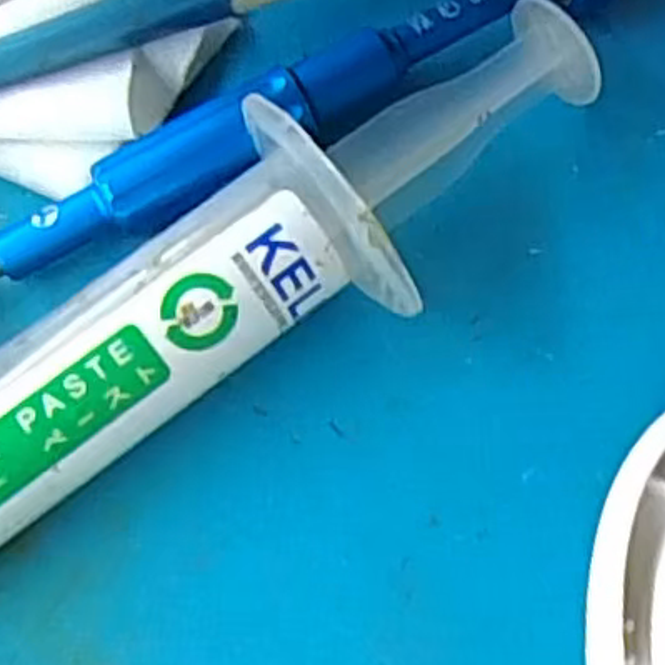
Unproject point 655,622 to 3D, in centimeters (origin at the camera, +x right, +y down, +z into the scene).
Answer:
(3.2, 2.8, 10.2)

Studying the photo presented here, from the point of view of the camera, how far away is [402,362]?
12.4 cm

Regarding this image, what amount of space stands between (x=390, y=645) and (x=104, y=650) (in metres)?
0.032

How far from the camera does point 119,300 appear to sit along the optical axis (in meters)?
0.109

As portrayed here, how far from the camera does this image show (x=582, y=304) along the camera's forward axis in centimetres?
12.5

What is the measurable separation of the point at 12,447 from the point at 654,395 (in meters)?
0.073

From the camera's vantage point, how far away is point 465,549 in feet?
0.379

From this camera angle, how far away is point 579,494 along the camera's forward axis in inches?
4.57

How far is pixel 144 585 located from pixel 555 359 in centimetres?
5.5

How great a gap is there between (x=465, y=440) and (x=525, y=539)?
0.042 feet

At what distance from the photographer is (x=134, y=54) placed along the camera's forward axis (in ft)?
0.449

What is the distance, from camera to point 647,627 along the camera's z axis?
0.336 feet

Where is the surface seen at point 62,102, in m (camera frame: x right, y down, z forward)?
(-0.038, -0.032, 0.135)

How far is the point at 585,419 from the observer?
0.391 feet

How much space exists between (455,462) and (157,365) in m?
0.037

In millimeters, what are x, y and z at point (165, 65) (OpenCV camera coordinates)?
(-24, -38, 139)

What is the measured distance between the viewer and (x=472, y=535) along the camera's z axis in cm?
11.6

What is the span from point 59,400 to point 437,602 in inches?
1.84
